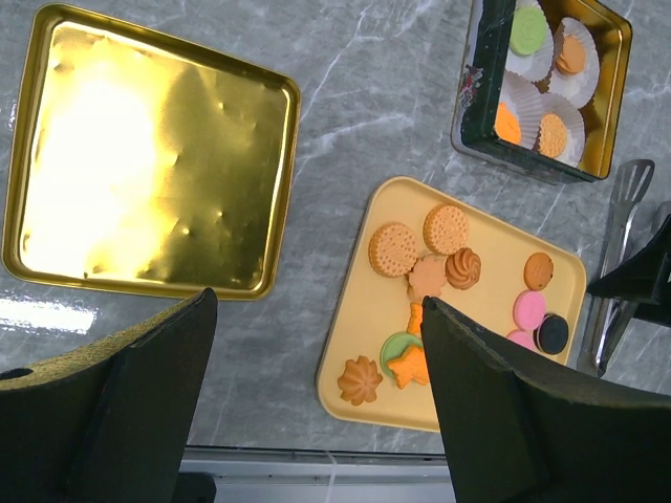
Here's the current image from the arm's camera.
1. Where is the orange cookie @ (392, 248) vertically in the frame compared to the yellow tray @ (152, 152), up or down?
Down
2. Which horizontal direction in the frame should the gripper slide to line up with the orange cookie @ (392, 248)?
Right
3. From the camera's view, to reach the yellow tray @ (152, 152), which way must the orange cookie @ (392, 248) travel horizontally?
Left
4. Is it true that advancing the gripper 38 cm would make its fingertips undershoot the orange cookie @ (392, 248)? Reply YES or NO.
NO
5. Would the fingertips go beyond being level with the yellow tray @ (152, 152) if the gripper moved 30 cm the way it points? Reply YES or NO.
YES
